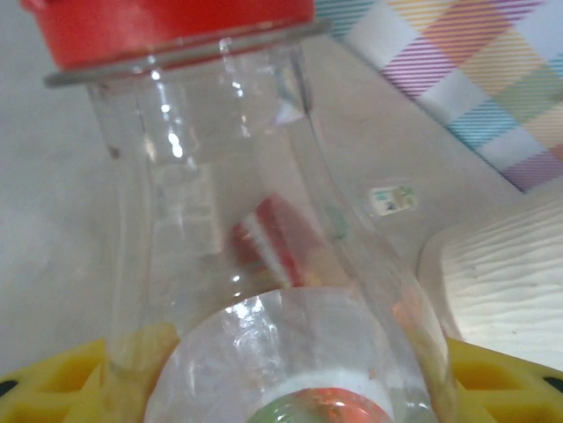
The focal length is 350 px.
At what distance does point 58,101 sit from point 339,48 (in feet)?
1.368

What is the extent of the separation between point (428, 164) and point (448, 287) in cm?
23.6

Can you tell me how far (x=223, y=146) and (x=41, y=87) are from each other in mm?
165

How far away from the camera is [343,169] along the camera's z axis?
44.8 centimetres

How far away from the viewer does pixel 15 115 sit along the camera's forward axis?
272 mm

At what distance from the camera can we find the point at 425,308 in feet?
1.389

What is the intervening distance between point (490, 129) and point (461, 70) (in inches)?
5.77

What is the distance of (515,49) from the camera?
1.696 ft

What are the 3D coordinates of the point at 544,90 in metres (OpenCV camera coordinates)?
(0.436, -0.199, 0.557)

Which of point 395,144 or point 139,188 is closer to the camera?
point 139,188

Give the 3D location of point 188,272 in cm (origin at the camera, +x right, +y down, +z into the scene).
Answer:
(-7.5, 5.2, 29.7)

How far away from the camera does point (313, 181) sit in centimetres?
41.2

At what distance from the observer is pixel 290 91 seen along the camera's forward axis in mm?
449

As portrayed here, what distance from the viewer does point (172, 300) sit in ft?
0.923

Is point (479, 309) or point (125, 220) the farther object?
point (479, 309)

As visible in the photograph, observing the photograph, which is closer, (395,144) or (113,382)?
(113,382)

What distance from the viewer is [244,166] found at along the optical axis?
0.367 m
